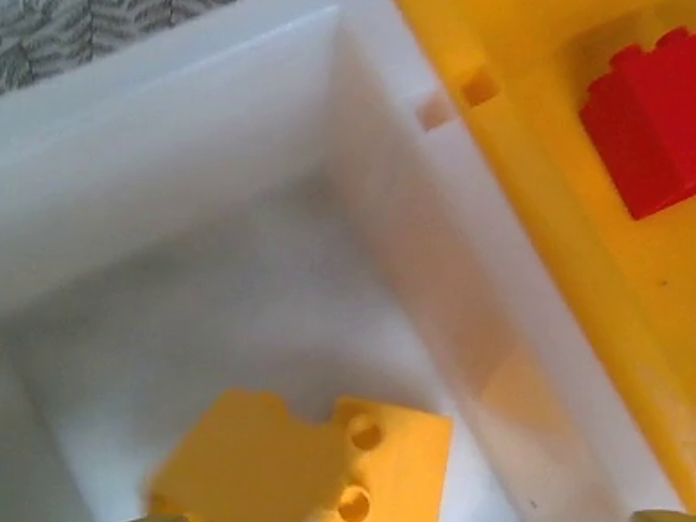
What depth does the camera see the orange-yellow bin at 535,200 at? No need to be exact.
Roughly 126 mm.
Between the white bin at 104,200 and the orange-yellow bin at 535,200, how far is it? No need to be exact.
approx 91 mm
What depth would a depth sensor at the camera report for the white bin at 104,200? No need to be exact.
The depth is 155 mm.
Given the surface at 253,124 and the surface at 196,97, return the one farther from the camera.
The surface at 253,124 is further away.
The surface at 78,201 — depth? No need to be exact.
Maybe 150 mm.
